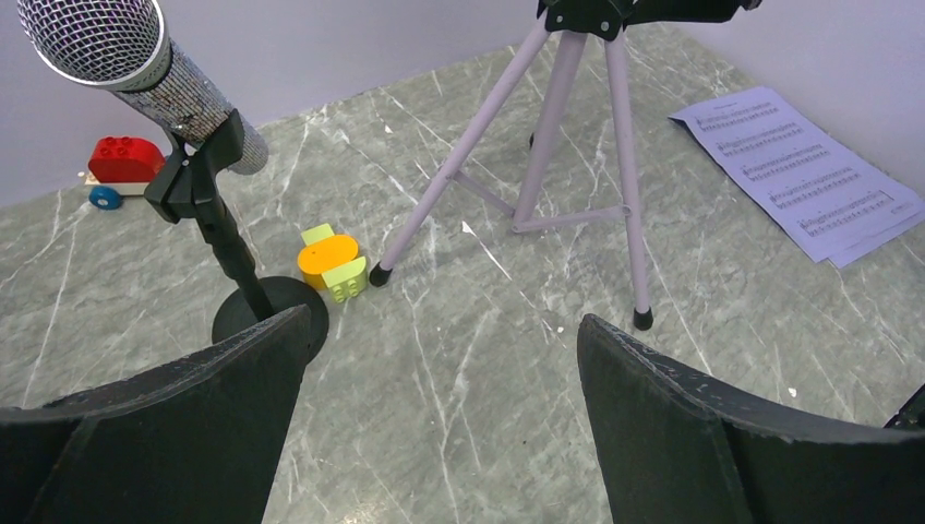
From the fingertips, the distance to the orange-and-yellow-green block comes to 35.6 cm.
The lateral correction needed for the microphone at column 104, row 44 is to the left.
Moving straight along its axis, the tool tip reaches the level of the microphone at column 104, row 44 after 10.9 cm.
